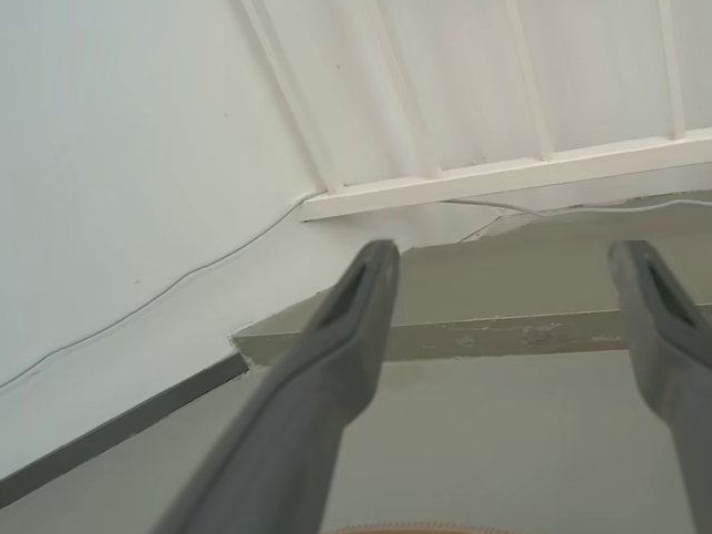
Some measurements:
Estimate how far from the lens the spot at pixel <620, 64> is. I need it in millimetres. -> approximately 732mm
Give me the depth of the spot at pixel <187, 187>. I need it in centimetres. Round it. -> approximately 97cm
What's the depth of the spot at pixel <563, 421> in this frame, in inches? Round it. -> approximately 27in
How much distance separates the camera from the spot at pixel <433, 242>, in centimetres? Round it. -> approximately 113cm
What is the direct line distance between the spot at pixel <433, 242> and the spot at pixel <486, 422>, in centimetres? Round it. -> approximately 46cm
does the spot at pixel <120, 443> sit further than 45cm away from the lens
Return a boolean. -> true
